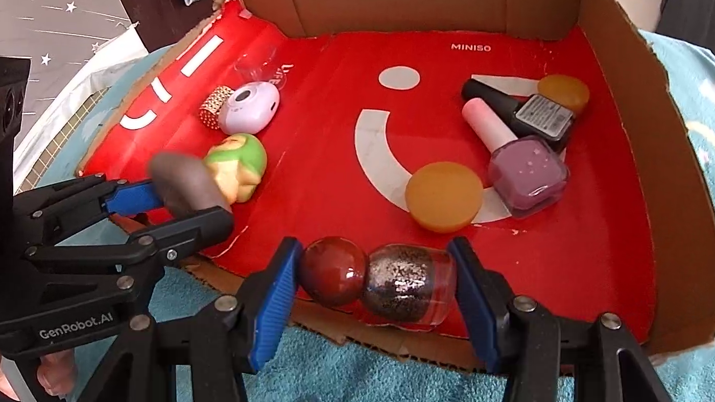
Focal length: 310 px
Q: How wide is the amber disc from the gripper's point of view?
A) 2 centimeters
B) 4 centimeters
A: B
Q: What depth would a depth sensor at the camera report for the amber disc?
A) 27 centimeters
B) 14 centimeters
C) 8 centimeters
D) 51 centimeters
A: B
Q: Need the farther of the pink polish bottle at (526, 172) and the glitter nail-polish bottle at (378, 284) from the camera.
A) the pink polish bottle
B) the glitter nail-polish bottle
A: A
